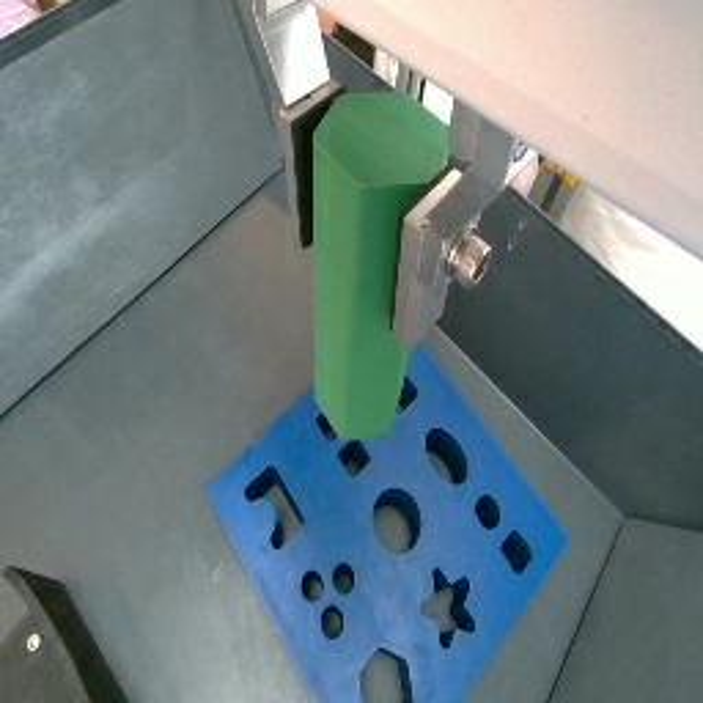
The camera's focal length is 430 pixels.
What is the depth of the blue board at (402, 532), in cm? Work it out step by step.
True size ≈ 23.0 cm
Edges: (275, 628), (504, 457)
Apparent size = sqrt((504 - 275)^2 + (628 - 457)^2) = 286 px
Depth = focal length * true size / apparent size = 430 * 23.0 / 286 = 34.6 cm
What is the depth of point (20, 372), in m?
0.440
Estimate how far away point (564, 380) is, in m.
0.421
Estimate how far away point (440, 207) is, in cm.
10.8
